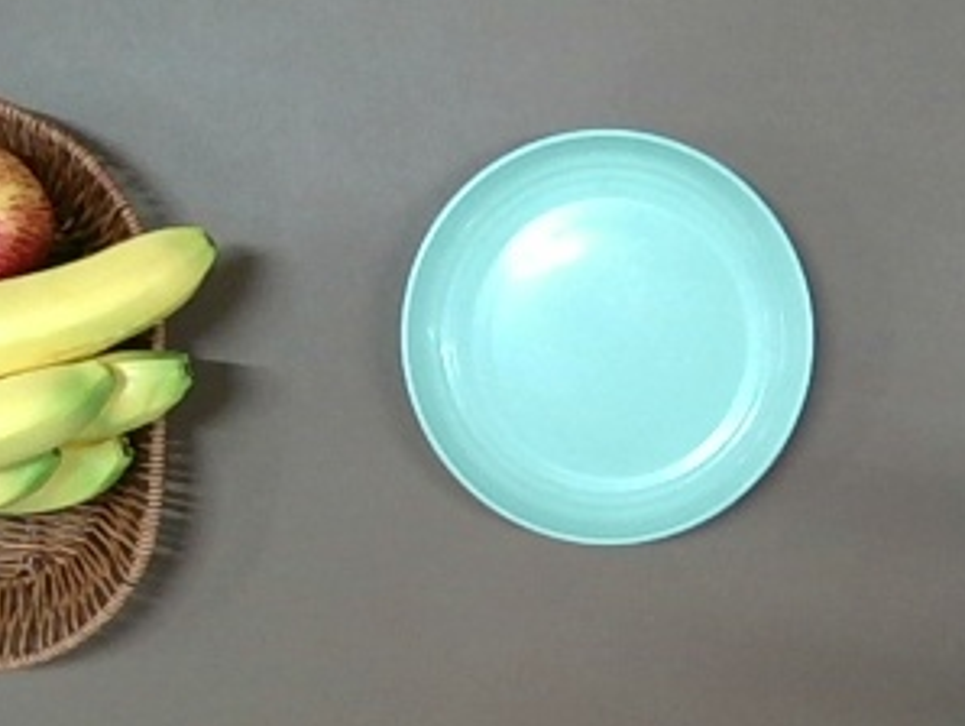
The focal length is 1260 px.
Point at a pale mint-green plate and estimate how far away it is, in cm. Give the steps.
Pixel: (607, 306)
Edge pixels: (607, 131), (607, 542)
Apparent size = 542 - 131 = 411 px
Actual size ~ 19.9 cm
Distance from the camera = focal length * actual size / apparent size = 1260 * 19.9 / 411 = 61.0 cm
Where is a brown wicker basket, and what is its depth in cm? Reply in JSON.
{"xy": [1, 591], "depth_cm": 64.4}
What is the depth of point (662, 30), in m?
0.61
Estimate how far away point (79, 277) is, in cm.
55.6
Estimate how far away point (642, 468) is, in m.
0.64
